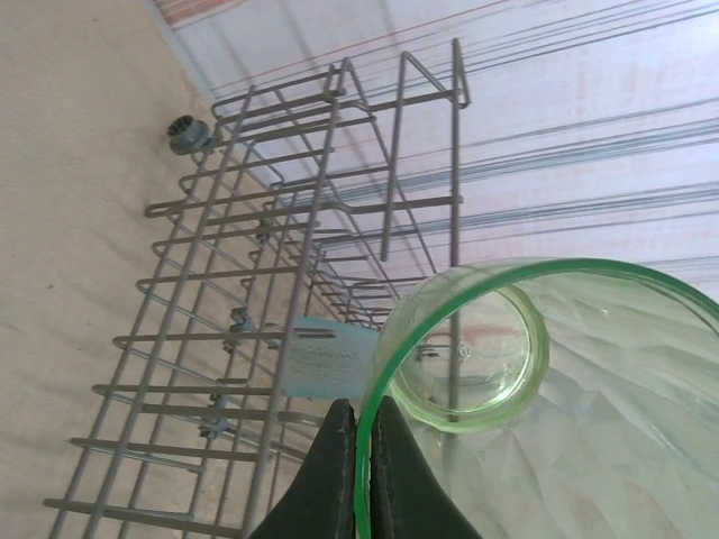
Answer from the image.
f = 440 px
<question>Distance of the green tumbler seen at (x=629, y=426) from the lens, in cm?</question>
<answer>The camera is 13.3 cm from the green tumbler seen at (x=629, y=426).</answer>
<question>Distance of the spot at (x=244, y=74) from the lens, in cm?</question>
<answer>The camera is 44.8 cm from the spot at (x=244, y=74).</answer>
<question>Distance of the spot at (x=96, y=145) from the lens, in cm?</question>
<answer>The camera is 30.7 cm from the spot at (x=96, y=145).</answer>
<question>Distance of the spot at (x=490, y=230) from the lens, in cm?</question>
<answer>The camera is 59.1 cm from the spot at (x=490, y=230).</answer>
<question>Distance of the spot at (x=445, y=58) from the lens, in cm?</question>
<answer>The camera is 41.3 cm from the spot at (x=445, y=58).</answer>
